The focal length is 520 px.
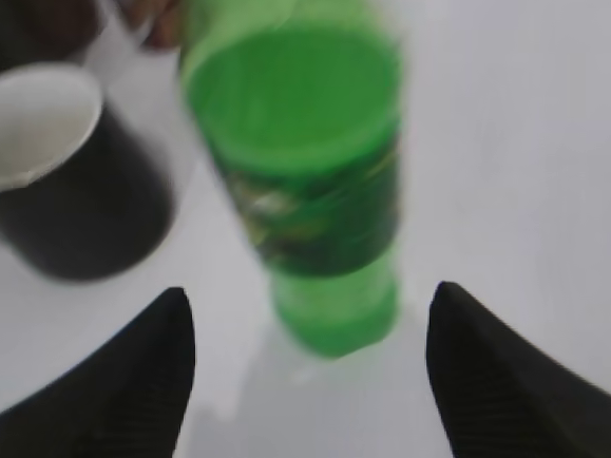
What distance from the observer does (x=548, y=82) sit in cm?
32.0

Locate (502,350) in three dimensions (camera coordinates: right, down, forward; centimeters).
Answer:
(3.4, 2.1, 8.8)

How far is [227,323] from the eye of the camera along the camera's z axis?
0.842 feet

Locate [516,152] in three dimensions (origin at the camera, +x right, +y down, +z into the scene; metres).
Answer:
(0.121, -0.044, 0.294)

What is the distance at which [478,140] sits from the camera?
0.989 ft

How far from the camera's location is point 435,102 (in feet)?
1.055

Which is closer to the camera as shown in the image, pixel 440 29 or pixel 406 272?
pixel 406 272

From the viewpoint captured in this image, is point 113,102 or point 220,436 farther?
point 113,102

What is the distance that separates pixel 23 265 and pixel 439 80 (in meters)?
0.270

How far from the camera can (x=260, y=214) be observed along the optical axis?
0.452ft

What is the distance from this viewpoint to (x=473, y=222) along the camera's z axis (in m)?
0.272

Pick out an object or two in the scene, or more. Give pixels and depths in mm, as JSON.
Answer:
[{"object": "blurred sprite", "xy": [305, 166], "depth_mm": 118}]

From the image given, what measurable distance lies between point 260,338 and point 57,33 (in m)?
0.283

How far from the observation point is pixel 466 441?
9.8 cm

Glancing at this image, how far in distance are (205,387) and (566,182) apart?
0.215 meters

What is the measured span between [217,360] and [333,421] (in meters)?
0.061

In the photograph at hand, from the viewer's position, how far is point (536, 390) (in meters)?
0.077

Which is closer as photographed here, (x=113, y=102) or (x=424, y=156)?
(x=424, y=156)
